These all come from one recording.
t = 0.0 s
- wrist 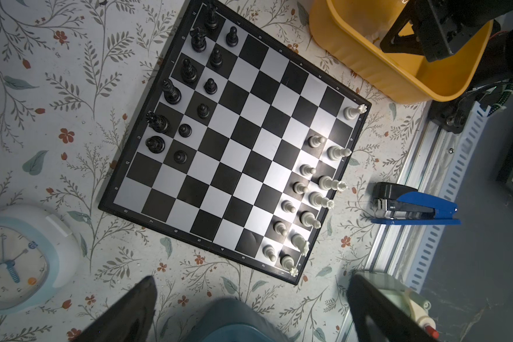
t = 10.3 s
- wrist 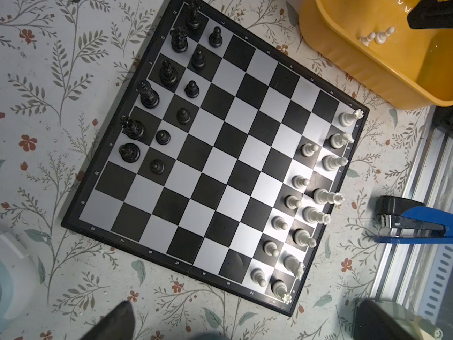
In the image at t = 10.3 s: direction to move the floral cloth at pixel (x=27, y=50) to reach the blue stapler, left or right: right
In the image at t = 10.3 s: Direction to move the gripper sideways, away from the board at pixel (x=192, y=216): right.
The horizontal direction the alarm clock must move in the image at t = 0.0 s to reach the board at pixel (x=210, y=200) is right.
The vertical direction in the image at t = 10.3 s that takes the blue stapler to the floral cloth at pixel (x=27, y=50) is up.
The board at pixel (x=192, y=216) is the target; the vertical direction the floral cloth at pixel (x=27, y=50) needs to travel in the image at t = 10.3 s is down.
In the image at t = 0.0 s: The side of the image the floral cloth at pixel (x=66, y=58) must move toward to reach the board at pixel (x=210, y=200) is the right.
